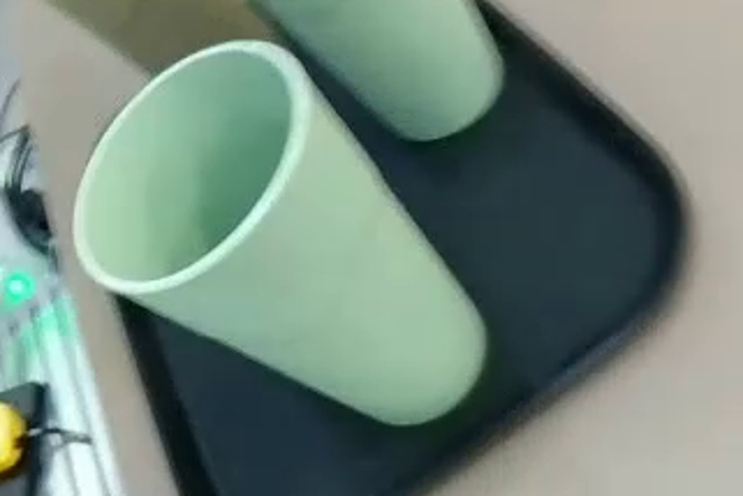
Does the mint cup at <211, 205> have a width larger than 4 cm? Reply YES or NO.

YES

